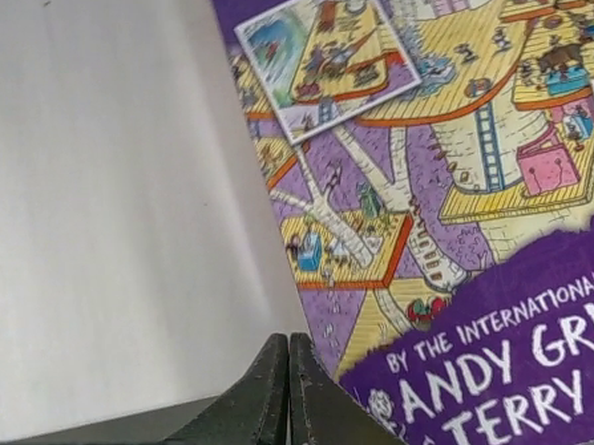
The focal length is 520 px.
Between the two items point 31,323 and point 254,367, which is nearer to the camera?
point 254,367

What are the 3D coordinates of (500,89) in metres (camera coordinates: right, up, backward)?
(0.066, 0.043, -0.170)

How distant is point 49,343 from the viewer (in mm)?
182

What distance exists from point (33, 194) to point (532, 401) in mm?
180

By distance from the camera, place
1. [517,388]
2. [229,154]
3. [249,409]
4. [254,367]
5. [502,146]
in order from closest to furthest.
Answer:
[249,409] < [254,367] < [517,388] < [502,146] < [229,154]

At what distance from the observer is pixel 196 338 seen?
0.587 feet

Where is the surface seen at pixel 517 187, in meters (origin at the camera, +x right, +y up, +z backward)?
(0.068, 0.011, -0.161)

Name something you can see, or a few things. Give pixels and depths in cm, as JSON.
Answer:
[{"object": "purple book", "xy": [502, 189], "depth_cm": 16.1}]

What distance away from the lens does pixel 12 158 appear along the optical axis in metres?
0.20

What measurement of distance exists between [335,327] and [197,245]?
6.0cm

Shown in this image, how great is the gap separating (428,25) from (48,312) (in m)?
0.17

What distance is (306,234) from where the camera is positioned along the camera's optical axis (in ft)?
0.55

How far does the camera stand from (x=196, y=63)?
0.646 feet

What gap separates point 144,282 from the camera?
0.602ft

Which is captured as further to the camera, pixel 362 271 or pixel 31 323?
pixel 31 323

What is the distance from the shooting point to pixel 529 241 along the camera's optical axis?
155mm

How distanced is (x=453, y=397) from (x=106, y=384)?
0.12 metres

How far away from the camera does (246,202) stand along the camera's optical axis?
18.5 centimetres
